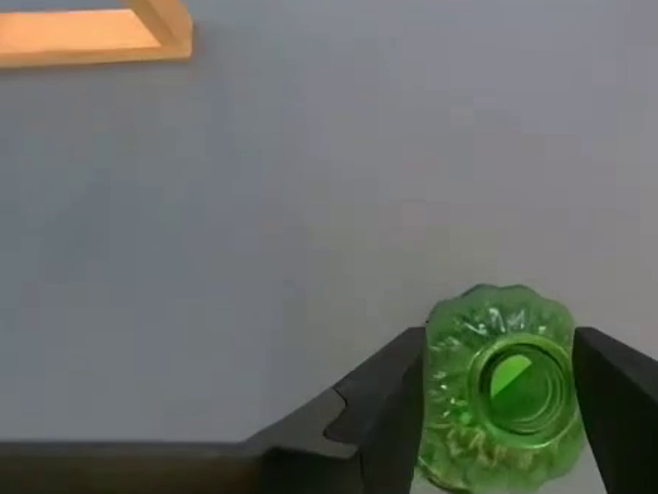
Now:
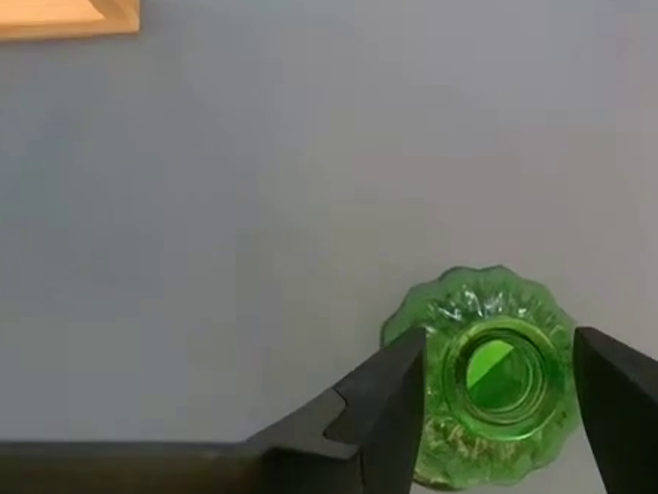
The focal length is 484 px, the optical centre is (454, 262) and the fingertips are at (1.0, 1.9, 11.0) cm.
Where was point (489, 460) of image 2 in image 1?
[507, 468]
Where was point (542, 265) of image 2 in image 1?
[561, 279]
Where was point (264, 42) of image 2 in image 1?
[304, 67]
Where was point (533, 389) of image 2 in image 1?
[552, 401]
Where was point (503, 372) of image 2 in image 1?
[523, 384]
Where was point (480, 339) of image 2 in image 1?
[503, 354]
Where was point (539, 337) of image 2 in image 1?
[559, 352]
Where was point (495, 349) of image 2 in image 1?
[516, 363]
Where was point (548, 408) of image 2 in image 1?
[565, 420]
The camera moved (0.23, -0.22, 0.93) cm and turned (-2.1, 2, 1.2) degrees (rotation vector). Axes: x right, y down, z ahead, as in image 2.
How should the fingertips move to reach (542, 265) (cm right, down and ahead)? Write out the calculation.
In image 1: (561, 279)
Lens distortion: small
Corrected for the turn = (561, 279) rotated by (2.1, -2, -1.2) degrees = (543, 259)
Disparity in y = 259 - 265 = -6 px, too small to triangulate
Depth ~ 19.0 cm
Right of the camera = (x - centre x) * depth / focal length = (542 - 454) * 19.0 / 484 = 3.5 cm
Down from the camera = (y - centre y) * depth / focal length = (265 - 262) * 19.0 / 484 = 0.1 cm
Offset = (right, down, depth) - fingertips = (3.5, 0.1, 19.0) - (1.0, 1.9, 11.0) = (2.5, -1.8, 8.0) cm
If I closed now, would that point be between the fingertips? no
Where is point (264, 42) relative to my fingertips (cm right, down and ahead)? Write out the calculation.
In image 1: (304, 67)
Lens distortion: small
Corrected for the turn = (304, 67) rotated by (2.1, -2, -1.2) degrees = (278, 47)
Disparity in x = 278 - 264 = 14 px
Pixels from centre = 278 - 454 = -176 px
Depth = (focal length * move right - pixels from centre * move ahead) / disparity = (484 * 0.23 - (-176) * 0.93) / 14 = (111.32 - (-163.68)) / 14 = 275 / 14 = 19.6 cm
Right of the camera = (x - centre x) * depth / focal length = (264 - 454) * 19.6 / 484 = -7.7 cm
Down from the camera = (y - centre y) * depth / focal length = (42 - 262) * 19.6 / 484 = -8.9 cm
Offset = (right, down, depth) - fingertips = (-7.7, -8.9, 19.6) - (1.0, 1.9, 11.0) = (-8.7, -10.8, 8.6) cm
If I closed now, would that point be between the fingertips? no
